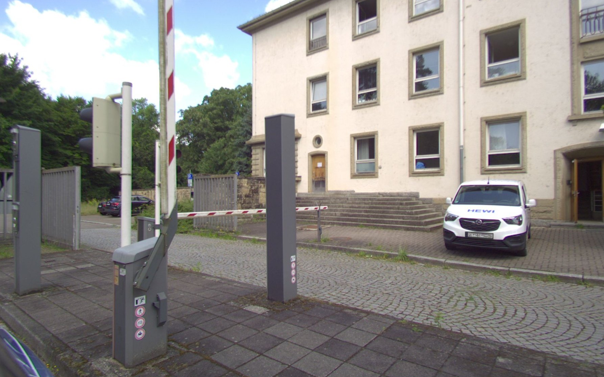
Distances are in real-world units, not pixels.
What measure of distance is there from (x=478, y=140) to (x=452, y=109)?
5.51 ft

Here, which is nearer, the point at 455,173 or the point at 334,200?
the point at 455,173

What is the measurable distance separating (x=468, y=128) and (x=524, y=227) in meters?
7.58

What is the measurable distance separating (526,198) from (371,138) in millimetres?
8493

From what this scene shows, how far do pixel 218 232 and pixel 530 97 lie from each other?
12.8 meters

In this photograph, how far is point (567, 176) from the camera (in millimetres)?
12298

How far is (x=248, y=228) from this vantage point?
45.4 feet

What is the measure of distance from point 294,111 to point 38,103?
170 ft

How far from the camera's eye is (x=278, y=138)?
388 cm

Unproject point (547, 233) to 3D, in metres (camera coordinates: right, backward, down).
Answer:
(7.66, -10.76, 1.38)

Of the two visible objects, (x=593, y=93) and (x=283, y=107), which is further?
(x=593, y=93)

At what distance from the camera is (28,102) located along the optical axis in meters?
42.6

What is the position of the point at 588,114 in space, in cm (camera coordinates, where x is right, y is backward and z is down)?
(977, -1177, -245)

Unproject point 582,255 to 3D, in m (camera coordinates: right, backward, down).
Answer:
(6.40, -7.87, 1.47)

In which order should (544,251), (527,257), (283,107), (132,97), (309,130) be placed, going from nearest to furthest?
(132,97)
(283,107)
(527,257)
(544,251)
(309,130)

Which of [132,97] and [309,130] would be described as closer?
[132,97]

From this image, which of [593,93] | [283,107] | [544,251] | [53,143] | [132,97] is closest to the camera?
[132,97]

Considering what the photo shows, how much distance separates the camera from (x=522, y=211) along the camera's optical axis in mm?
7793

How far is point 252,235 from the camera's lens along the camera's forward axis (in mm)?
12000

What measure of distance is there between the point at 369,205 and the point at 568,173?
7.06 meters

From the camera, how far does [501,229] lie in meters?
7.62

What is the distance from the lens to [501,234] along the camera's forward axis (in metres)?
7.65

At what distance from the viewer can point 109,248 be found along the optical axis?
29.5 ft
